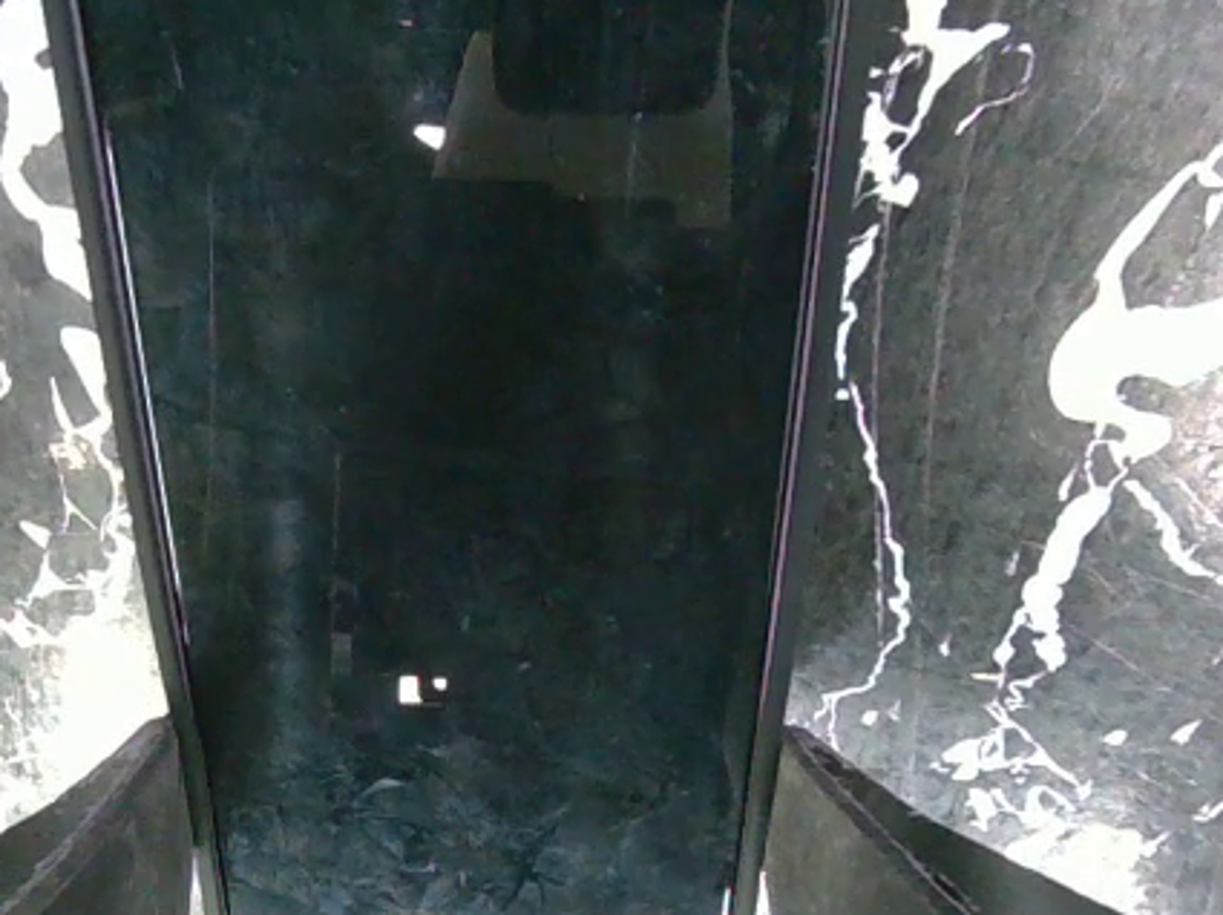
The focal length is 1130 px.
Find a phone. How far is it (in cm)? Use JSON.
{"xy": [444, 179], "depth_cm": 10.6}
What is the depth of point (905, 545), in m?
0.143
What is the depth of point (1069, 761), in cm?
15.4
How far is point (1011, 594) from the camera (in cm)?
14.3
